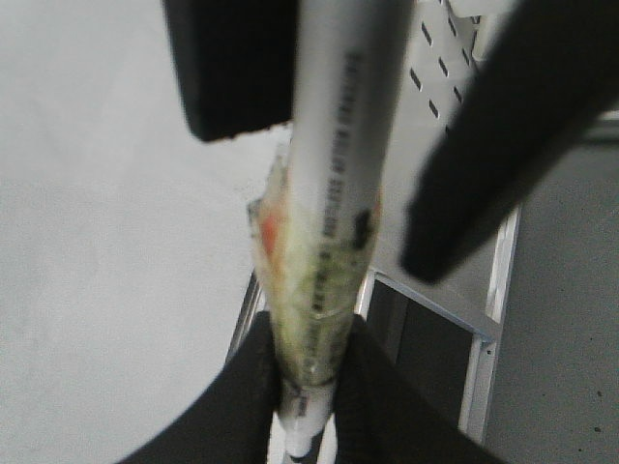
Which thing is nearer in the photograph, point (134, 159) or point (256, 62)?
point (256, 62)

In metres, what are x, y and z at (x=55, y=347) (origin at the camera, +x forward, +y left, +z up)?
(0.145, 0.077, -0.041)

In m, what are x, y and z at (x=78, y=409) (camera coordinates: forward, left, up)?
(0.152, 0.073, -0.062)

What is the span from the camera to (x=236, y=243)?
204mm

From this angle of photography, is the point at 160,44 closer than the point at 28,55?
No

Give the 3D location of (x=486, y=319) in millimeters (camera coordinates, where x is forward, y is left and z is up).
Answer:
(505, -186, -112)

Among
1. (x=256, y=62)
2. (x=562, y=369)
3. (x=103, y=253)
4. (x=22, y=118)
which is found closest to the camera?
(x=256, y=62)

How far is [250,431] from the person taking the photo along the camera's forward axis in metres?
0.07

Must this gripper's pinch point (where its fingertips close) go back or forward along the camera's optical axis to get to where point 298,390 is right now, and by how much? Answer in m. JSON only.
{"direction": "back", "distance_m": 0.019}

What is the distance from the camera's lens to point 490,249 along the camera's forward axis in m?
0.53

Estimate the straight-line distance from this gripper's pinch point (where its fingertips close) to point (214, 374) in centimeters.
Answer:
9.8

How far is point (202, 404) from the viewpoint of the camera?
74 mm

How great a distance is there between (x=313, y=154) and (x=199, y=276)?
0.14 m

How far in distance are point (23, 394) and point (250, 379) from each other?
0.311 feet

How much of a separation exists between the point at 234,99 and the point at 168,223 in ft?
0.39

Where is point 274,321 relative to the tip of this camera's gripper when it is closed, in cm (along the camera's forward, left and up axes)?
(-2.3, 0.7, 1.2)

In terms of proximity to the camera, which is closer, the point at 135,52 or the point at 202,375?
the point at 135,52

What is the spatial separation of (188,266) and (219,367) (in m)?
0.05

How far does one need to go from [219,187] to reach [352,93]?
0.464 ft

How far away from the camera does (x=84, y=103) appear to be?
14.7 cm

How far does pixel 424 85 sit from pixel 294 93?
1.060 ft

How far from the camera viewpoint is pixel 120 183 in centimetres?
15.9

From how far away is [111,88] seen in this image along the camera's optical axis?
15.4cm

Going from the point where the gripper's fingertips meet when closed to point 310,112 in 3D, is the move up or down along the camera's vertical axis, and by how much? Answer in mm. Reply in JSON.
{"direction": "up", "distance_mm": 46}

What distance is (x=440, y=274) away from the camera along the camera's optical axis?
78mm

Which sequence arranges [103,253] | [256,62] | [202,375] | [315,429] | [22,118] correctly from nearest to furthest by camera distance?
[256,62]
[315,429]
[22,118]
[103,253]
[202,375]

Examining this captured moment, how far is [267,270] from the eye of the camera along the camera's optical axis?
8.8 cm
